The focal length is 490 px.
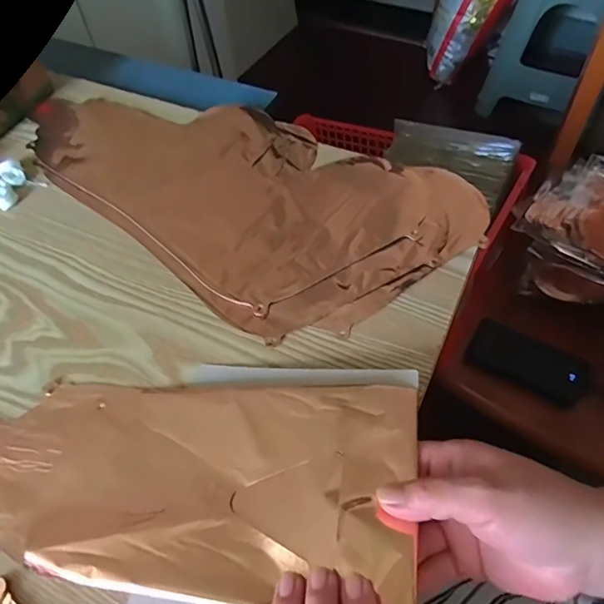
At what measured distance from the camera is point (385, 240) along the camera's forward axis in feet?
1.43

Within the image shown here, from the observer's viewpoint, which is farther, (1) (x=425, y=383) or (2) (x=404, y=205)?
(2) (x=404, y=205)

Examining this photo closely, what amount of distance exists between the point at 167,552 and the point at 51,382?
167 mm

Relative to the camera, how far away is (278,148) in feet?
1.68

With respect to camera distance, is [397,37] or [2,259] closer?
[2,259]

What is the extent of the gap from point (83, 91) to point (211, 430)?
0.47m

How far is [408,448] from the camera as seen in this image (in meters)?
0.30

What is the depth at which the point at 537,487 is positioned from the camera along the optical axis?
0.25 meters

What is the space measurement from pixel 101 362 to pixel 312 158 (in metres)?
0.28

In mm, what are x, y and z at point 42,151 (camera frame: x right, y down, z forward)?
(-286, -166, 538)

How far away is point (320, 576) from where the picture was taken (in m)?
0.25

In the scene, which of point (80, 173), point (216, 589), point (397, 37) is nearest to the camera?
point (216, 589)

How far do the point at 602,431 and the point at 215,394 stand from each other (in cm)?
57.2

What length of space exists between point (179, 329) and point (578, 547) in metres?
0.30

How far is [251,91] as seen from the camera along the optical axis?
59.8cm

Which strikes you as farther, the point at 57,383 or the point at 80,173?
the point at 80,173

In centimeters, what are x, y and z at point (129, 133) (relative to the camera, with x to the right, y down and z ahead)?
(-19.2, -18.7, 54.3)

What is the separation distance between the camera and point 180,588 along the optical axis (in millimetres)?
273

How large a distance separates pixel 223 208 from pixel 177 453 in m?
0.24

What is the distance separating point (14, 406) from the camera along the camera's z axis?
0.37 meters

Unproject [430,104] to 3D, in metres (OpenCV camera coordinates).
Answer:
(0.533, -0.819, 2.023)

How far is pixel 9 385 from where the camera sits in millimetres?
376

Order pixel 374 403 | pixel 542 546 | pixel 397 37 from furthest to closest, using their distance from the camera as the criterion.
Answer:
1. pixel 397 37
2. pixel 374 403
3. pixel 542 546
